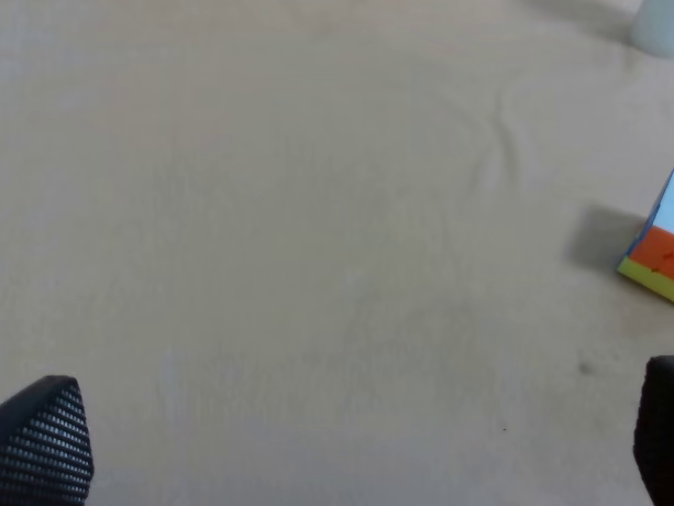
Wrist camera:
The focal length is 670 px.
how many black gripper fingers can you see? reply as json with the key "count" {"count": 2}
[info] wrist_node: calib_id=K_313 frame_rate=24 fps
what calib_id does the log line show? K_313
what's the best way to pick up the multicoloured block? move right until the whole block is in view, then grip it gently by two opposite sides.
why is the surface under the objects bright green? it isn't green, it's beige
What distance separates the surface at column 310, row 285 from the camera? 17 inches
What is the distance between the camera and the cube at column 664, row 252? 16 inches
